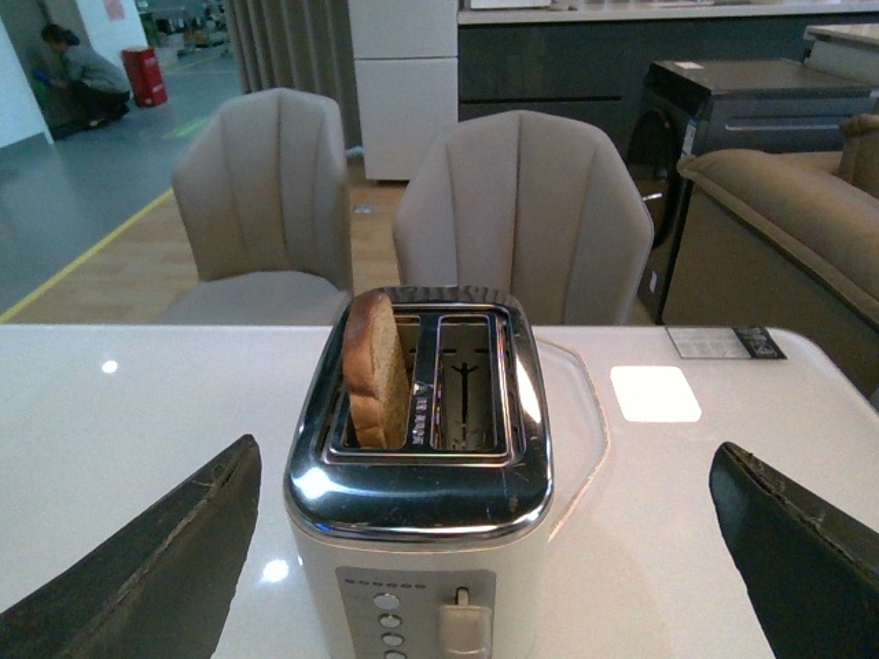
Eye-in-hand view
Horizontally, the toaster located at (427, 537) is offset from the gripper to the left.
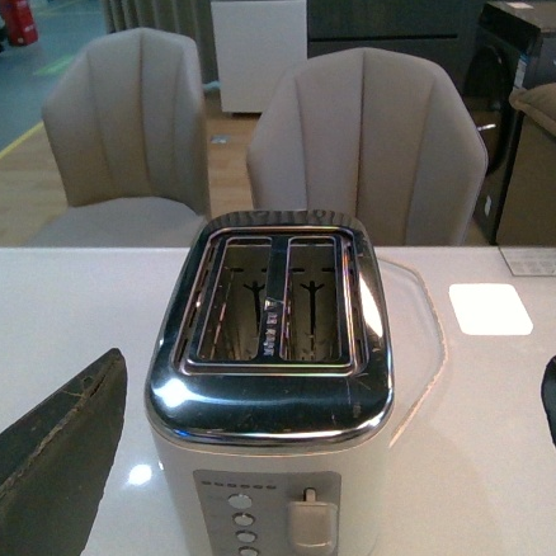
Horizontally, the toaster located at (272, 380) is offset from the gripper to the left.
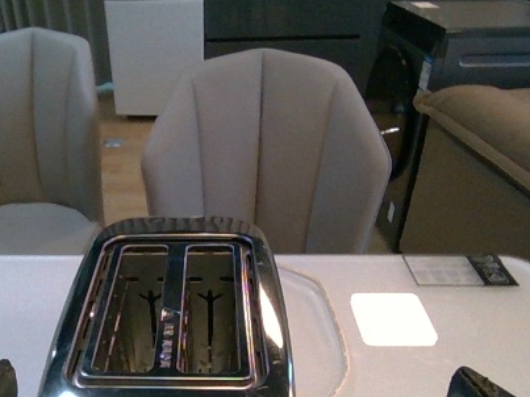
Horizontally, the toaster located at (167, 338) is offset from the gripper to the left.
